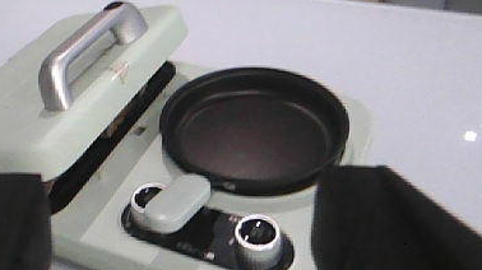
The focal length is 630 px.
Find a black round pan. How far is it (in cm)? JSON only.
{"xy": [259, 130], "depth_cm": 57.0}
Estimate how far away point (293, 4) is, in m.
0.890
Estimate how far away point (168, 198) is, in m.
0.448
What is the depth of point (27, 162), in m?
0.455
